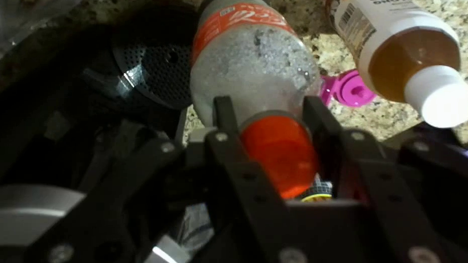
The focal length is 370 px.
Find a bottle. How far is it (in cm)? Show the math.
Location: (401, 41)
Edge pixels: (374, 91), (428, 13)
Size in pixels = √((428 - 374)² + (91 - 13)²) = 95 px
Real size ≈ 6.3 cm
Depth = focal length × real size / size in pixels = 370 × 6.3 / 95 = 24.5 cm
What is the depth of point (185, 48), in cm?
40.3
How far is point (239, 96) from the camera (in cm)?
17.7
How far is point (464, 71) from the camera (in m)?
0.419
